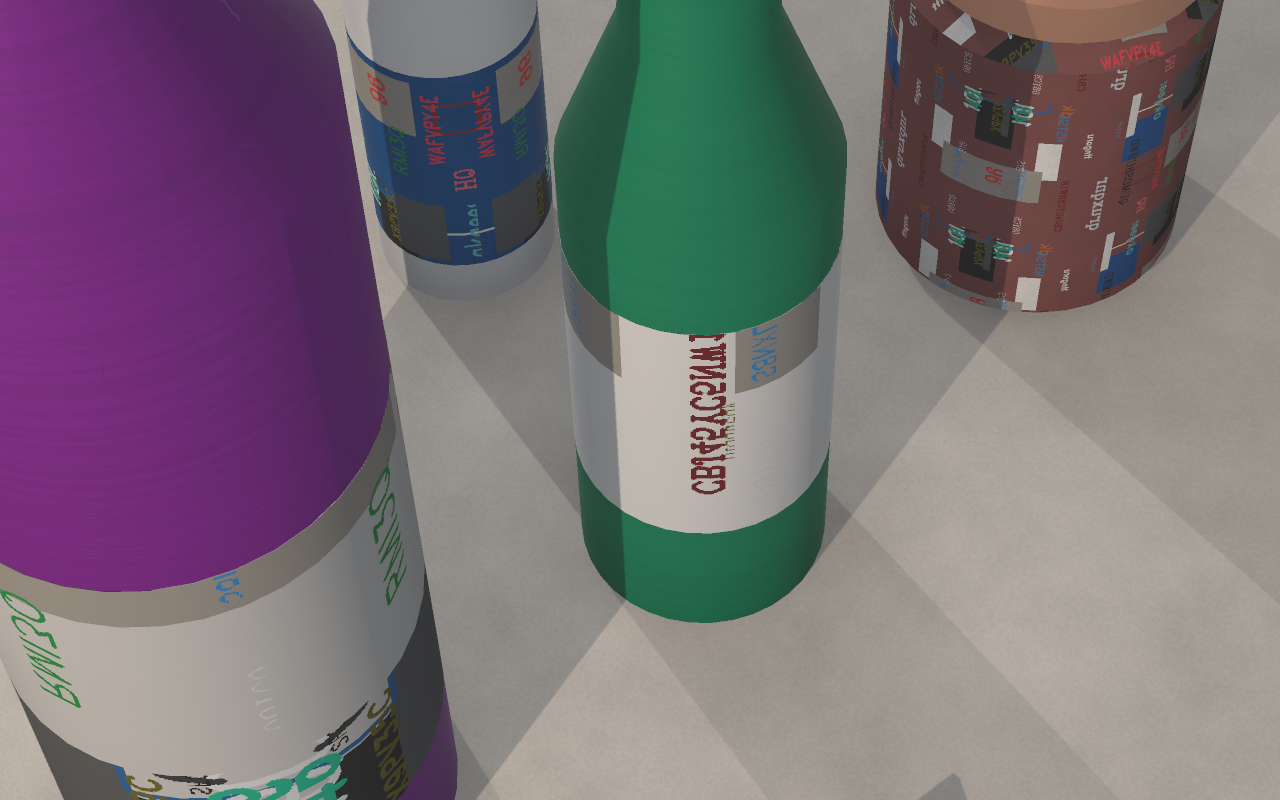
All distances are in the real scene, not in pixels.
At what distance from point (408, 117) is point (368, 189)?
0.082 metres

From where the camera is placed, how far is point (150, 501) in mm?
436

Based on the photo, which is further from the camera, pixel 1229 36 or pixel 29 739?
pixel 1229 36

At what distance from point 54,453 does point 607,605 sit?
232 millimetres

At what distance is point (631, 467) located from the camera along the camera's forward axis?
0.584m

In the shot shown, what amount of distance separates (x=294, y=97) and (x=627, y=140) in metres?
0.113

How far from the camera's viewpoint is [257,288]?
409 millimetres

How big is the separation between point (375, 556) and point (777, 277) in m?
0.100

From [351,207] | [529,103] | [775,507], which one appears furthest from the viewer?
[529,103]

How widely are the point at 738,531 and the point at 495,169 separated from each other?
0.117m

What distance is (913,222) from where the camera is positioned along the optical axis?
2.201 ft

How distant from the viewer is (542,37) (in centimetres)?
74.3

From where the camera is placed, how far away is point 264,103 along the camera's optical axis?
401 mm

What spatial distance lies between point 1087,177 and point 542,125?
5.35 inches

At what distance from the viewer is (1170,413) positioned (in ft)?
2.173

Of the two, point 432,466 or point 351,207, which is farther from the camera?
point 432,466

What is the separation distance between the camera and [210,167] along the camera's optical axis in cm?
39.4

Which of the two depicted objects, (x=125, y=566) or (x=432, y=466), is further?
(x=432, y=466)

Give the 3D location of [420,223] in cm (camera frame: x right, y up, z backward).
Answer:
(-5.6, 4.5, -66.6)

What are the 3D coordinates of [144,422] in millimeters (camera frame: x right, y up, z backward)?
(-79, -4, -418)

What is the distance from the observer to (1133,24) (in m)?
0.596

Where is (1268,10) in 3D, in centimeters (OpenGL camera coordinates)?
(17.8, 11.0, -74.2)

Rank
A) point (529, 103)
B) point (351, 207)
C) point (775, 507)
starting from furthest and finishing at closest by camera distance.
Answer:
point (529, 103)
point (775, 507)
point (351, 207)
